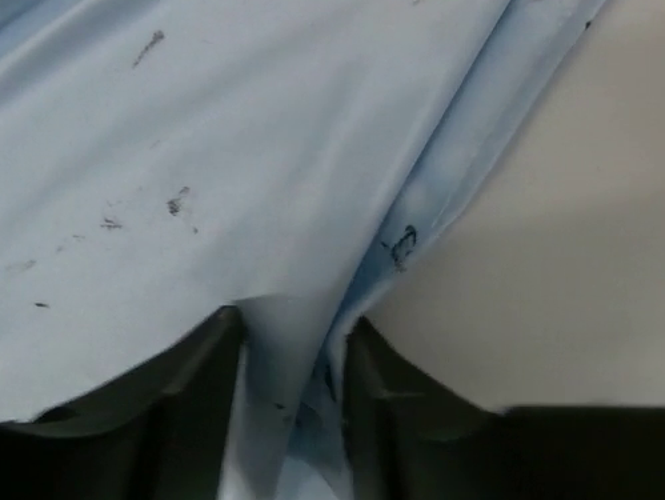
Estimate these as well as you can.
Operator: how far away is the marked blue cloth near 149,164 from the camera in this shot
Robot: 16.9 cm.
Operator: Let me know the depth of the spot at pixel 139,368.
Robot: 9.5 cm.
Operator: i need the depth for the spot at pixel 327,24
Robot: 15.7 cm.
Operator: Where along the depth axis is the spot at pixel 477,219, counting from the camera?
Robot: 14.2 cm.
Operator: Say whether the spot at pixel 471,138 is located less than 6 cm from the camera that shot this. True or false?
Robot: False.
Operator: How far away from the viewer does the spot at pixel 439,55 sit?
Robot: 14.6 cm.
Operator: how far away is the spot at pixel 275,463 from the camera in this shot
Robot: 14.8 cm.
